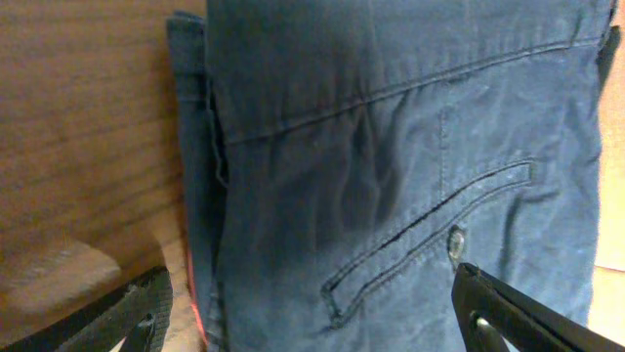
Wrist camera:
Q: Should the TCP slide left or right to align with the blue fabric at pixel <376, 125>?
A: Right
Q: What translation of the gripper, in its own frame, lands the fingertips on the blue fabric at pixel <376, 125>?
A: Right 26 mm, then up 37 mm, then forward 50 mm
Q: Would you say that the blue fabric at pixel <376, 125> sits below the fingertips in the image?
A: No
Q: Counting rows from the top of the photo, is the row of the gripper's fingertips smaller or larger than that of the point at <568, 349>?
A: Smaller
